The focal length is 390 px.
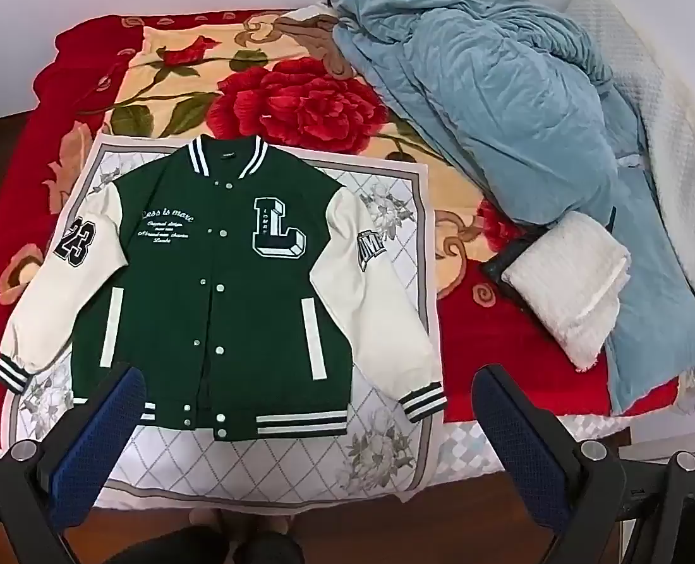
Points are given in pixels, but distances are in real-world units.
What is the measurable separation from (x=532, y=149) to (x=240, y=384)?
2.510ft

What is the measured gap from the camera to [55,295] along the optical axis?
610 mm

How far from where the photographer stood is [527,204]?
79.5 centimetres

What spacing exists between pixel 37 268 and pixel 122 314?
0.25 metres

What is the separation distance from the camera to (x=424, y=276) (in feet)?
2.65

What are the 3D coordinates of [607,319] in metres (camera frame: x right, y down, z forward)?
(0.577, 0.092, 0.714)

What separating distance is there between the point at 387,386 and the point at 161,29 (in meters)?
1.26

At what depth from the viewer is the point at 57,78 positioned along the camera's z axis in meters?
0.81

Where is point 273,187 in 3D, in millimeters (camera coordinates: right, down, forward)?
(-157, -203, 804)

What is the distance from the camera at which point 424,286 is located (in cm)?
79.9

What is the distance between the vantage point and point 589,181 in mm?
744

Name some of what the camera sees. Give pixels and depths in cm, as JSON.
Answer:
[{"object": "blue quilt", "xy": [501, 91], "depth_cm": 75.5}, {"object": "folded white towel", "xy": [571, 287], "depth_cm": 73.2}]

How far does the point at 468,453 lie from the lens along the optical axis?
26.99 inches

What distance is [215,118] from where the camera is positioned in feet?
2.84

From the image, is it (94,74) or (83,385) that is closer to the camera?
(83,385)

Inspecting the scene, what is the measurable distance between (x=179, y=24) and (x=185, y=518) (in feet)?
5.11
